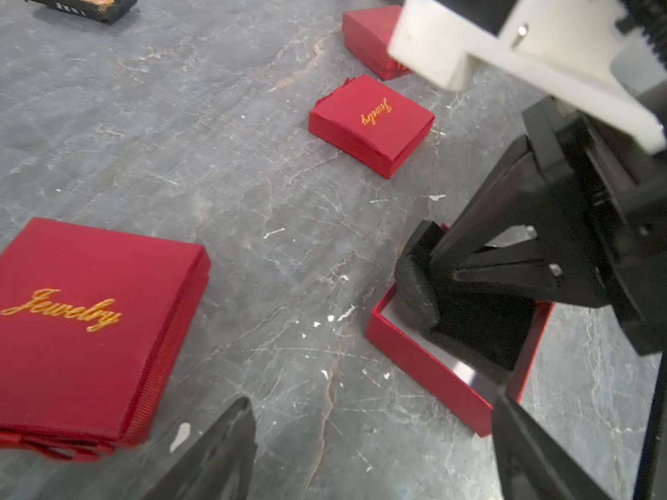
Which side should the red jewelry box @ (41, 371) be moved toward, right or left in this photo, to come in line with the gripper? -> right
What horizontal direction, left or right, takes the square red cardboard box @ (367, 120) to the red jewelry box @ (41, 371) in this picture? -> left
Is the square red cardboard box @ (367, 120) farther from the camera or closer to it than the red jewelry box @ (41, 371)? -> farther
